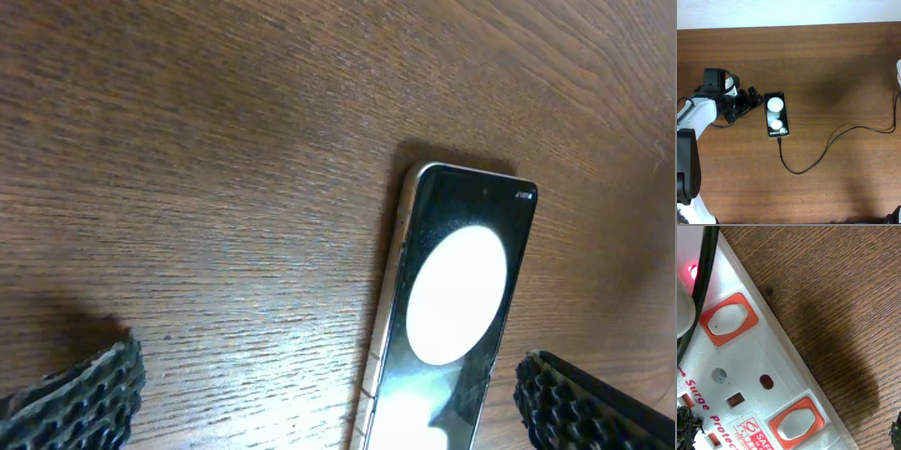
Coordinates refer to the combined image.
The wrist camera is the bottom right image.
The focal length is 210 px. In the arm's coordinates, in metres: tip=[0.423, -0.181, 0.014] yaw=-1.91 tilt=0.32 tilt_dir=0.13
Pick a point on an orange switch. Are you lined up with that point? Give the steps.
Orange switch: pixel (795, 420)
Where the gripper would land: (796, 419)
Error right in the picture: about 0.001 m
Error up in the picture: about 0.001 m
Picture right, in the arm's axes = (cos(yaw), sin(yaw)) = (cos(-1.91), sin(-1.91)) = (-0.333, -0.943)
Picture up, in the arm's axes = (-sin(yaw), cos(yaw)) = (0.943, -0.333)
Move = error right * picture right + error up * picture up = 0.001 * (-0.333, -0.943) + 0.001 * (0.943, -0.333) = (0.001, -0.001) m
New position = tip + move = (0.423, -0.181) + (0.001, -0.001) = (0.424, -0.182) m
Length of the move = sqrt(0.001^2 + (-0.001)^2) = 0.001 m
Lined up (within 0.02 m)? 0.001 < 0.02, so yes
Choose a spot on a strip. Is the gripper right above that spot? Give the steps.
Strip: pixel (753, 375)
Where the gripper would land: (796, 419)
Error right in the picture: about -0.018 m
Error up in the picture: about 0.021 m
Picture right, in the arm's axes = (cos(yaw), sin(yaw)) = (cos(-1.91), sin(-1.91)) = (-0.333, -0.943)
Picture up, in the arm's axes = (-sin(yaw), cos(yaw)) = (0.943, -0.333)
Move = error right * picture right + error up * picture up = -0.018 * (-0.333, -0.943) + 0.021 * (0.943, -0.333) = (0.026, 0.010) m
New position = tip + move = (0.423, -0.181) + (0.026, 0.010) = (0.449, -0.171) m
Length of the move = sqrt(0.026^2 + 0.010^2) = 0.028 m
Lined up (within 0.02 m)? 0.028 >= 0.02, so no
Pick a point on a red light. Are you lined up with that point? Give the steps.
Red light: pixel (691, 271)
Where the gripper would land: (796, 419)
Error right in the picture: about -0.044 m
Error up in the picture: about 0.065 m
Picture right, in the arm's axes = (cos(yaw), sin(yaw)) = (cos(-1.91), sin(-1.91)) = (-0.333, -0.943)
Picture up, in the arm's axes = (-sin(yaw), cos(yaw)) = (0.943, -0.333)
Move = error right * picture right + error up * picture up = -0.044 * (-0.333, -0.943) + 0.065 * (0.943, -0.333) = (0.076, 0.020) m
New position = tip + move = (0.423, -0.181) + (0.076, 0.020) = (0.499, -0.161) m
Length of the move = sqrt(0.076^2 + 0.020^2) = 0.079 m
Lined up (within 0.02 m)? 0.079 >= 0.02, so no
